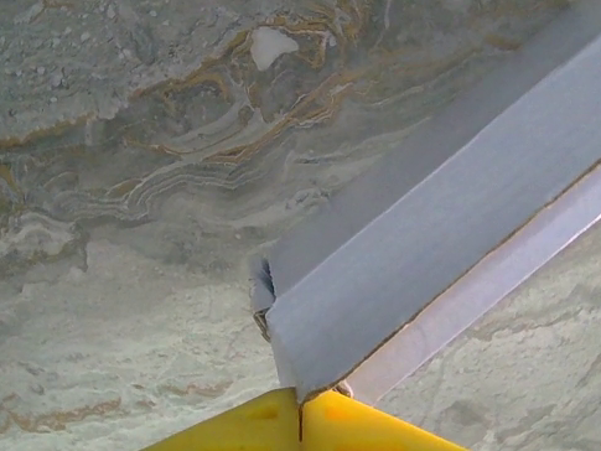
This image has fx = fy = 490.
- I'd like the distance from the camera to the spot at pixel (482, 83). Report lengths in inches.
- 9.4 inches.
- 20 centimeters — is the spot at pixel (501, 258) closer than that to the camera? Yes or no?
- Yes.
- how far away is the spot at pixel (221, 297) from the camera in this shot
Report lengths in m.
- Estimated at 0.235 meters.
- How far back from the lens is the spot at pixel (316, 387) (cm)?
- About 8.6 centimeters.
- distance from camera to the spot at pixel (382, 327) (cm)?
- Looks like 9.1 centimeters.
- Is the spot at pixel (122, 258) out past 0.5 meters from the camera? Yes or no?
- No.
